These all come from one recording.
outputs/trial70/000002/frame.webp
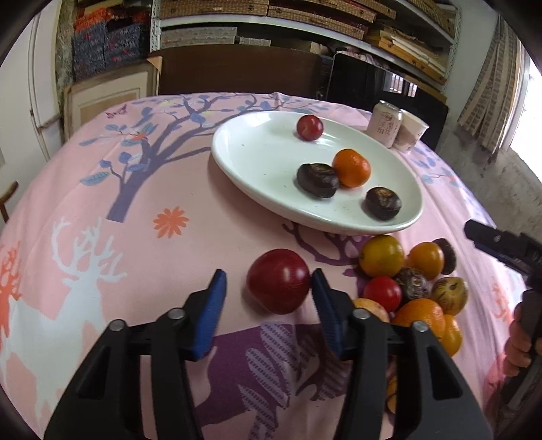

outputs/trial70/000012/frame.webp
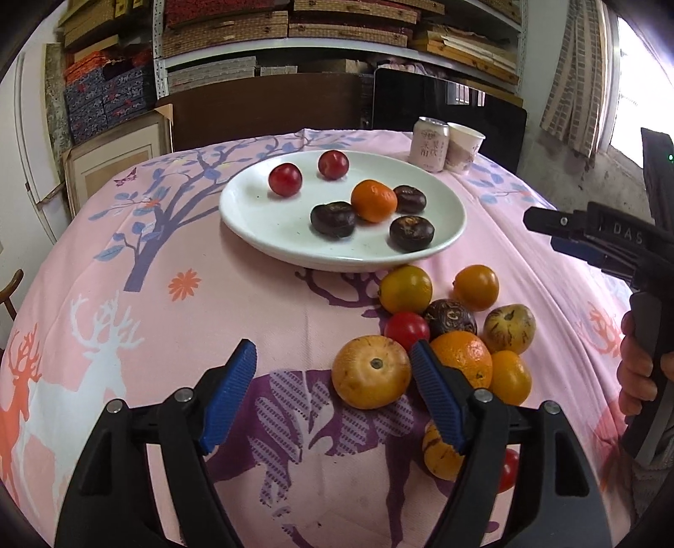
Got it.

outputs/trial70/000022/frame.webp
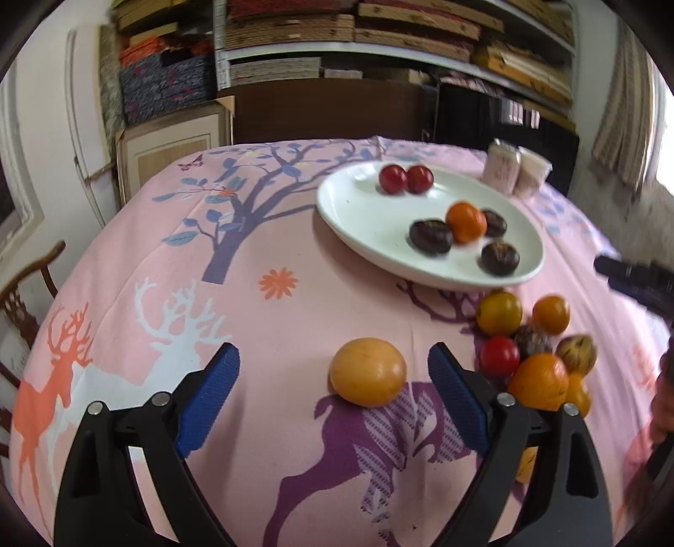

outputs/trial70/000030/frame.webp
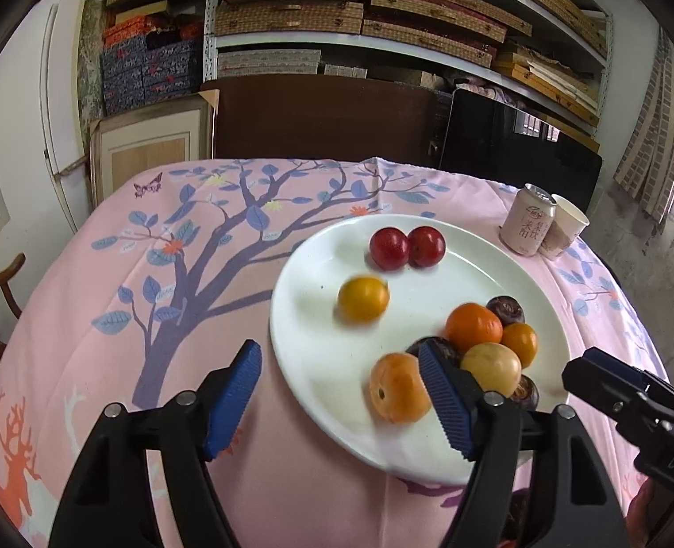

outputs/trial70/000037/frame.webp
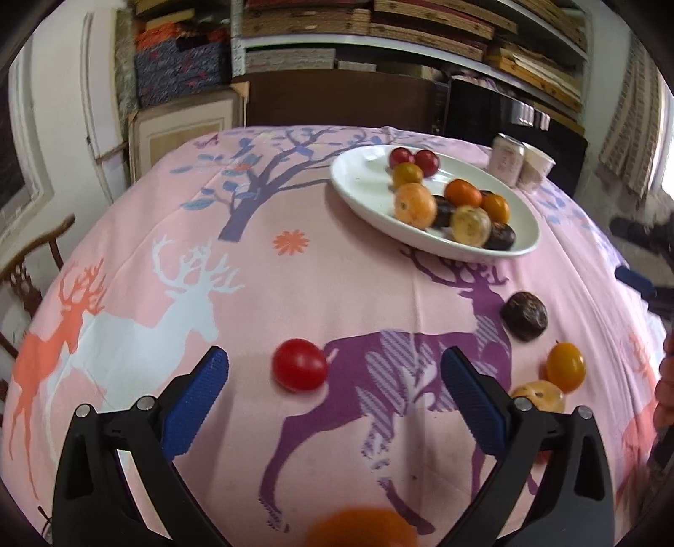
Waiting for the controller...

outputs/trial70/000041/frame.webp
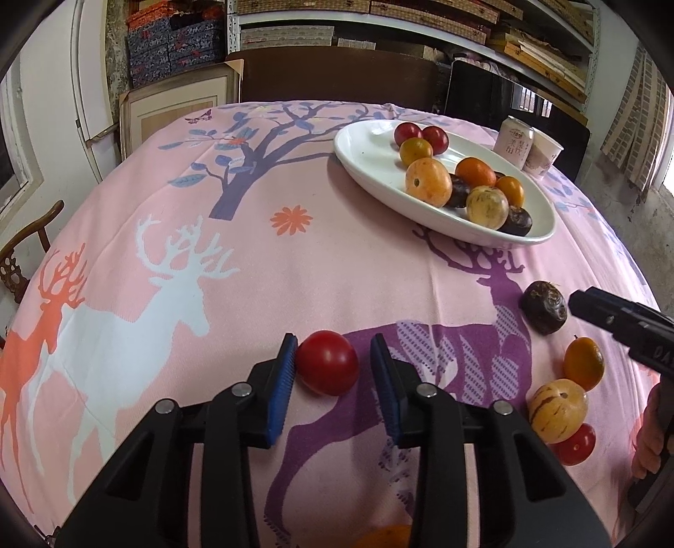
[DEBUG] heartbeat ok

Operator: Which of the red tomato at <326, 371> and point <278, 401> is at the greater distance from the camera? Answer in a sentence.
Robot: Between the red tomato at <326, 371> and point <278, 401>, the one lying at greater depth is the red tomato at <326, 371>.
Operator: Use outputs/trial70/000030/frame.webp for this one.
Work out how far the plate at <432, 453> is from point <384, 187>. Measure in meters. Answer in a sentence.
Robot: The direct distance between the plate at <432, 453> and point <384, 187> works out to 0.360 metres.
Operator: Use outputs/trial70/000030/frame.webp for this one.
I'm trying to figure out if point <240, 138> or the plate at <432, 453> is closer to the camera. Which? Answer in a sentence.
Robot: Between point <240, 138> and the plate at <432, 453>, the one closer to the camera is the plate at <432, 453>.
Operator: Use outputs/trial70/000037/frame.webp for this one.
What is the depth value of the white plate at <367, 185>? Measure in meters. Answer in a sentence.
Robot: Along the camera's viewing axis, the white plate at <367, 185> is 0.303 metres out.
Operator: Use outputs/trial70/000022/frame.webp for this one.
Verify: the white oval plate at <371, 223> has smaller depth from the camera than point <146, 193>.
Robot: yes
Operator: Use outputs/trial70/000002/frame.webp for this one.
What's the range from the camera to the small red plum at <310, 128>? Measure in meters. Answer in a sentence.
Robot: Measured from the camera, the small red plum at <310, 128> is 0.280 metres away.
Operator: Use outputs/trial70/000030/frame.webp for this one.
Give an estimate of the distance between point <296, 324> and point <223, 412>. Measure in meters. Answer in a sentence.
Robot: Point <223, 412> lies at a distance from point <296, 324> of about 0.117 metres.
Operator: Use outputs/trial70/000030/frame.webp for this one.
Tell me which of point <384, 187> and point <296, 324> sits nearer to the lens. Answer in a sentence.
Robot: Of point <384, 187> and point <296, 324>, the shallower in depth is point <296, 324>.
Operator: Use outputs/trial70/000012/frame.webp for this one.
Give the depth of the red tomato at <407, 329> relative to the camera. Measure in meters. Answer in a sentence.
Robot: From the lens, the red tomato at <407, 329> is about 0.151 metres away.
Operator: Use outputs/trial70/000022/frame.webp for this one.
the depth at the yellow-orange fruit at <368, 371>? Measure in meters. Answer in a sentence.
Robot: The depth of the yellow-orange fruit at <368, 371> is 0.132 metres.
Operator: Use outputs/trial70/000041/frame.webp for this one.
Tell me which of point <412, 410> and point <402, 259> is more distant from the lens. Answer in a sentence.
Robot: Of point <412, 410> and point <402, 259>, the more distant from the viewpoint is point <402, 259>.
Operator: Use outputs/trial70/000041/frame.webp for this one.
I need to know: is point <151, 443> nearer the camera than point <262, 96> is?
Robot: yes
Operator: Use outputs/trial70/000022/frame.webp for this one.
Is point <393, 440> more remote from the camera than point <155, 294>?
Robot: no
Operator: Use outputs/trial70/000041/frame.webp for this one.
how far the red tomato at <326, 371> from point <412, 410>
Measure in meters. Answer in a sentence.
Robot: The estimated distance from point <412, 410> to the red tomato at <326, 371> is 0.044 metres.
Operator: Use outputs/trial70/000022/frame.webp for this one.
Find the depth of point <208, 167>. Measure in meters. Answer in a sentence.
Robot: The z-distance from the camera to point <208, 167> is 0.416 metres.
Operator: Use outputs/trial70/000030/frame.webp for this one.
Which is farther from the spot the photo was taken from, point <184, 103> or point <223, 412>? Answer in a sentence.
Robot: Ranking point <184, 103> and point <223, 412> by depth, the farther comes out as point <184, 103>.
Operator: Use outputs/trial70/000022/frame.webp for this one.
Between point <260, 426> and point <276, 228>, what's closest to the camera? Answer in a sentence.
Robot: Between point <260, 426> and point <276, 228>, the one more in the foreground is point <260, 426>.
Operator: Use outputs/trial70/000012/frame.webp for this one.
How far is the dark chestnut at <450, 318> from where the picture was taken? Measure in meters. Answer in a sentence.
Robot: In camera coordinates, the dark chestnut at <450, 318> has a depth of 0.162 metres.
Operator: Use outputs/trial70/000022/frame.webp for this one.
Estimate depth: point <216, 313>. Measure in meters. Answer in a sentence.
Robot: By my estimate, point <216, 313> is 0.189 metres from the camera.
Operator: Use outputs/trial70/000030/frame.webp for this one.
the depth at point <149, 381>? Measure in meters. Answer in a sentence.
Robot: The z-distance from the camera to point <149, 381> is 0.155 metres.
